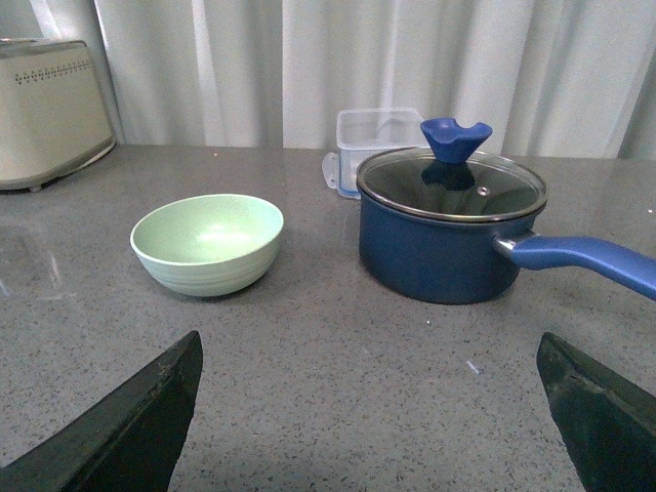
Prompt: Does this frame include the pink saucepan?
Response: no

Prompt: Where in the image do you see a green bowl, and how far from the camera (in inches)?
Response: (x=207, y=243), 17 inches

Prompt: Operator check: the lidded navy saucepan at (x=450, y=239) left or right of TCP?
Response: With the gripper as reference, the lidded navy saucepan at (x=450, y=239) sits to the right.

